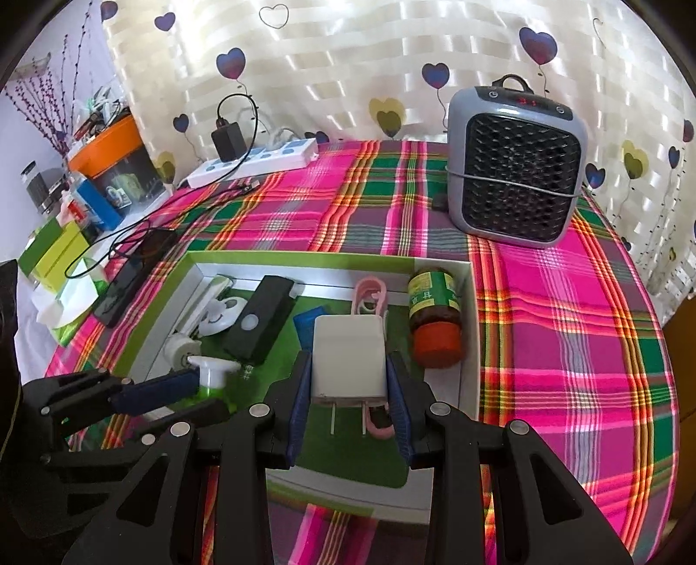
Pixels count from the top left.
Q1. what's the real distance pixel (414, 207) to pixel (328, 249)
Give it in meters. No need to be exact.
A1. 0.10

Q2. Pixel (340, 467) or pixel (279, 272): which one is nearer the camera?
A2. pixel (340, 467)

Q3. Guess how far pixel (328, 249) is from the lens. Give it in meters. No need to be exact.
A3. 0.24

Q4. How far is pixel (460, 358) from me, looking through this camera, in meters? No need to be exact.
A4. 0.13

Q5. how much further is pixel (326, 184) than pixel (282, 366) from the cam
Give it in meters. No need to be exact.
A5. 0.15

Q6. Does pixel (414, 207) sit beyond the 0.1 m mark from the camera?
A6. yep

Q7. How far is it from pixel (460, 358) over to pixel (279, 272), in meters? No need to be exact.
A7. 0.14

Q8. For the log: distance between pixel (282, 366) and pixel (340, 467), in meters? No need to be exact.
A8. 0.08

